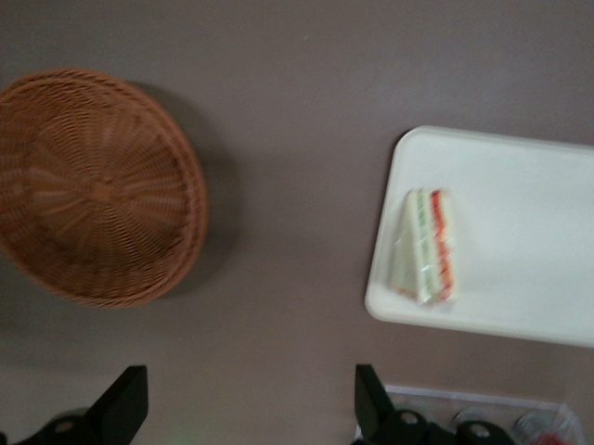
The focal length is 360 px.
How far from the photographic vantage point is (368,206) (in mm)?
474

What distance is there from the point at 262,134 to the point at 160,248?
8.17 inches

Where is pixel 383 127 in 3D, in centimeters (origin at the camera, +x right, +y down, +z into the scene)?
(10.4, -12.3, 44.4)

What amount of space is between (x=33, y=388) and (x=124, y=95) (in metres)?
0.51

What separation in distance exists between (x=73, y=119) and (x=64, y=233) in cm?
15.5

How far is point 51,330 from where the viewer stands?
55.5 centimetres

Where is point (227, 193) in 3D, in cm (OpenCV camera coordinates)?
(-9.5, -4.5, 47.7)

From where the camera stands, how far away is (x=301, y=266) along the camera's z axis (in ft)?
1.65

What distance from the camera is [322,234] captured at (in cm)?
48.8

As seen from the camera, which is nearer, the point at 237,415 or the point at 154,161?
the point at 154,161

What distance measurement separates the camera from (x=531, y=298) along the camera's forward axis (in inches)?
19.53

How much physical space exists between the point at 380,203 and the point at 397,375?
270mm

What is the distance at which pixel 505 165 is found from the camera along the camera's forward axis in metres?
0.45

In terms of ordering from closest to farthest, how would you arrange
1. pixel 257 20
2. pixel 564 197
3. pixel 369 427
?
pixel 369 427, pixel 257 20, pixel 564 197

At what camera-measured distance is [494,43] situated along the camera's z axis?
41.0 centimetres

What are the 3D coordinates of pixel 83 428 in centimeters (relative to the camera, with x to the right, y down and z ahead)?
(-5.8, 5.4, 9.5)

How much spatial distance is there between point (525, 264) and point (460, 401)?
0.24 metres

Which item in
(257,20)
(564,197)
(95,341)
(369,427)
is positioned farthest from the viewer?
(95,341)

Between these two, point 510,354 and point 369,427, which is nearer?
point 369,427

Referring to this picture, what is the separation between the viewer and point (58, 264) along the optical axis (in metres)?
0.48

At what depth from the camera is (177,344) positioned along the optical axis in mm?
550

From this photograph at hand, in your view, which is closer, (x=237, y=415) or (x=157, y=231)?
(x=157, y=231)

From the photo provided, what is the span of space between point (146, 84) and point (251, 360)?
1.352 ft
